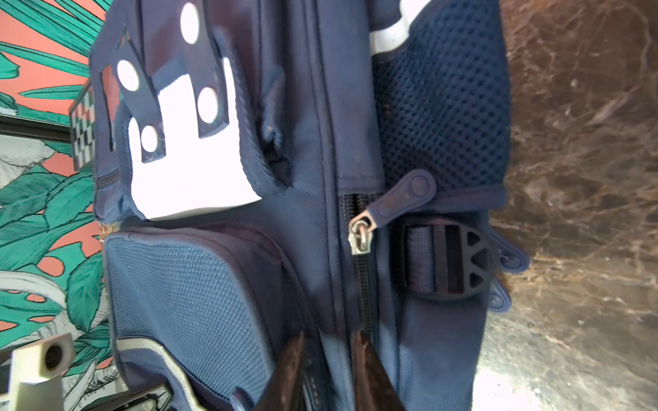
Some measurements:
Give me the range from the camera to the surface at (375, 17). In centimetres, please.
~8.7 cm
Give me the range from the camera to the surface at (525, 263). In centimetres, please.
~11.3 cm
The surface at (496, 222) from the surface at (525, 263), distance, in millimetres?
~22 mm
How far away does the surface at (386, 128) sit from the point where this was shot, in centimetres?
~9.6 cm
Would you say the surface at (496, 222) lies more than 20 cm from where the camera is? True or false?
false
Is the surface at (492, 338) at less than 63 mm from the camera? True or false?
false
